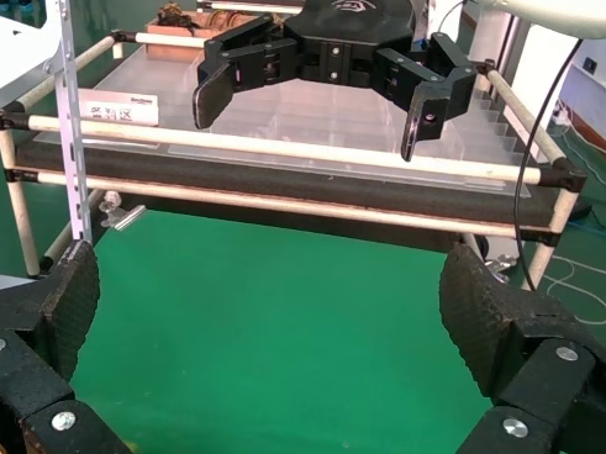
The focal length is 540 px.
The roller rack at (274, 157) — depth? ~107.8 centimetres
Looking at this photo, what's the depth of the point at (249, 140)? ~101.4 centimetres
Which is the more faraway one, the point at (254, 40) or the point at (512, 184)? The point at (512, 184)
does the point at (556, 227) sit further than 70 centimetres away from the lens Yes
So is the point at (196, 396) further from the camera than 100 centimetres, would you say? No
